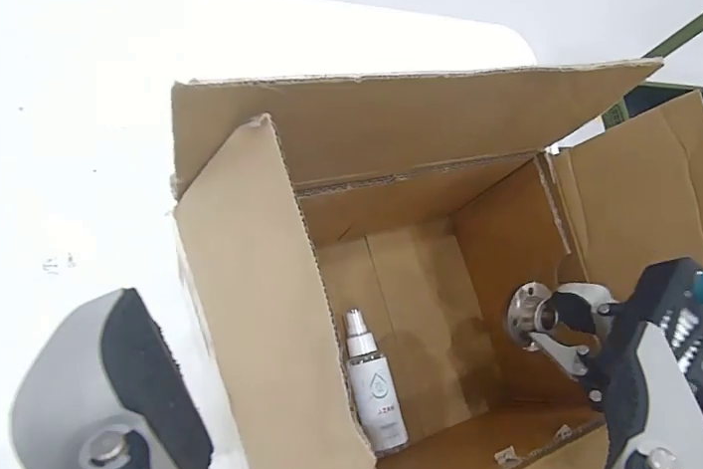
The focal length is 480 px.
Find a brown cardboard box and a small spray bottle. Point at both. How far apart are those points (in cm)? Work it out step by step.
Brown cardboard box: at (270, 206), depth ≈ 20.1 cm
Small spray bottle: at (377, 403), depth ≈ 44.6 cm
Gap in the image plane ≈ 13.9 cm
Depth gap = 44.6 − 20.1 = 24.5 cm
Distance = √(gap in the image plane² + depth gap²) = √(13.9² + 24.5²) = 28.2 cm
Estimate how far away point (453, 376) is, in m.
0.52
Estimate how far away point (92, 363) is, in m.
0.08
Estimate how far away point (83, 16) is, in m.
0.42
